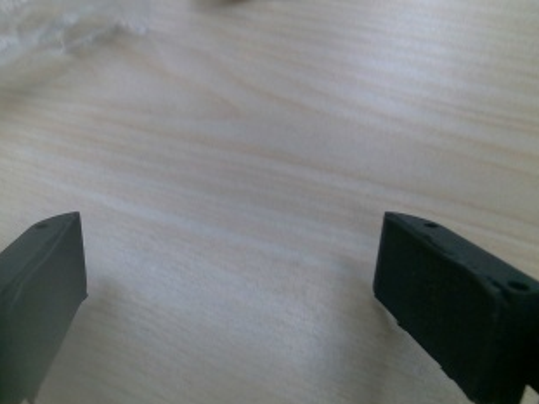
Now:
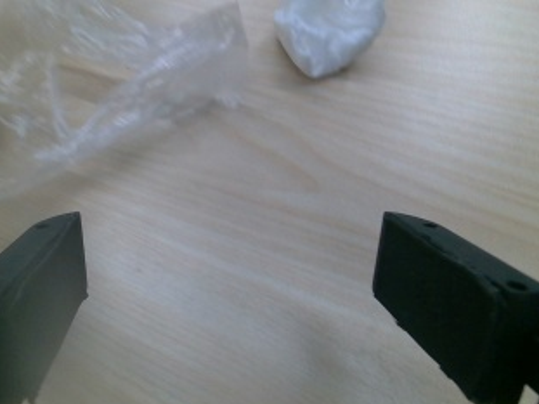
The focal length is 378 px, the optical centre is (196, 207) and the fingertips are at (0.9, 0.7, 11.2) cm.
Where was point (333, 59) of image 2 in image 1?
out of view
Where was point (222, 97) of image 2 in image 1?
[129, 23]
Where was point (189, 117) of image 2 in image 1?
[88, 45]
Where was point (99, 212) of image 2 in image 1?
out of view
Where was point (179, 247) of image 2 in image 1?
[74, 190]
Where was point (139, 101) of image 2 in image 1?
[15, 21]
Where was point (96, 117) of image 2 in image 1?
out of view
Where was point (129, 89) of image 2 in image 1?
out of view
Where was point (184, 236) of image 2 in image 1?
[80, 178]
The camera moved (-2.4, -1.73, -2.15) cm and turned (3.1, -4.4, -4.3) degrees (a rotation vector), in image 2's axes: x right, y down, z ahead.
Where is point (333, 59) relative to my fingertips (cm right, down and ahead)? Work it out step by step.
Same point in image 1: out of view, so can't triangulate
Estimated depth ≈ 18.8 cm
Right of the camera = (x − centre x) × depth ÷ focal length = (333 − 196) × 18.8 ÷ 378 = 6.8 cm
Down from the camera = (y − centre y) × depth ÷ focal length = (59 − 207) × 18.8 ÷ 378 = -7.4 cm
From the fingertips = (right, down, depth) − fingertips = (6.8, -7.4, 18.8) − (0.9, 0.7, 11.2) = (5.9, -8.1, 7.6) cm
Between the fingers? no
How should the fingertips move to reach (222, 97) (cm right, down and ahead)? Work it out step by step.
Same point in image 1: (129, 23)
Lens distortion: small
Without the rotation = (129, 23) rotated by (-3.1, 4.4, 4.3) degrees = (173, 46)
Parallax in y = 46 − 97 = -51 px
Pixels from centre = 46 − 207 = -161 px
Depth = (focal length × move down − pixels from centre × move ahead) ÷ parallax = (378 × (-1.73) − (-161) × (-2.15)) ÷ (-51) = (-653.94 − 346.15) ÷ (-51) = -1000.09 ÷ (-51) = 19.6 cm
Right of the camera = (x − centre x) × depth ÷ focal length = (222 − 196) × 19.6 ÷ 378 = 1.3 cm
Down from the camera = (y − centre y) × depth ÷ focal length = (97 − 207) × 19.6 ÷ 378 = -5.7 cm
From the fingertips = (right, down, depth) − fingertips = (1.3, -5.7, 19.6) − (0.9, 0.7, 11.2) = (0.4, -6.4, 8.4) cm
Between the fingers? no
